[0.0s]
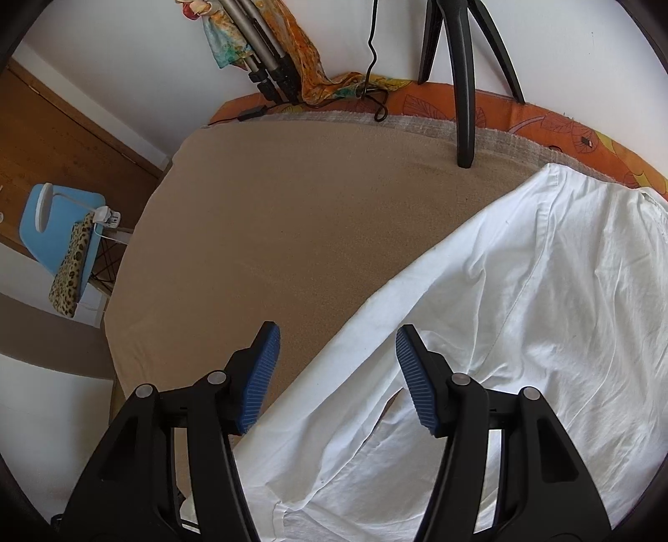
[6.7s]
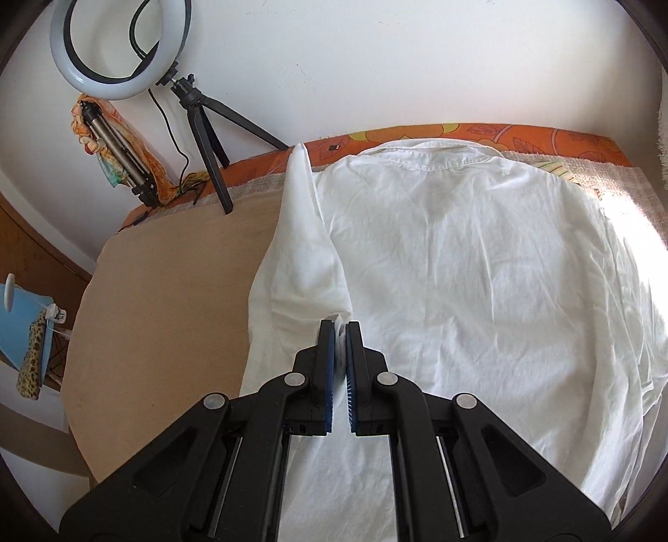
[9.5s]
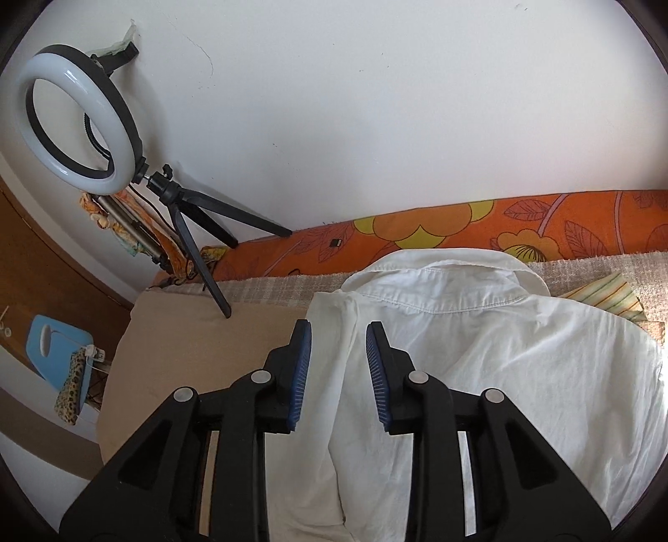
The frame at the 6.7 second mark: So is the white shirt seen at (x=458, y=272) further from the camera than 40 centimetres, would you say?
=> nope
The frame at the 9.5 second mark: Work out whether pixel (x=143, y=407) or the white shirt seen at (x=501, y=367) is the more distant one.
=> pixel (x=143, y=407)
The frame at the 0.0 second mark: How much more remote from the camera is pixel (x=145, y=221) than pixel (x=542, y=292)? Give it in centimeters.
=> 29.0 centimetres
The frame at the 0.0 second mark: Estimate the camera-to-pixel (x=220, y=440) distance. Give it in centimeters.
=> 4.8 centimetres
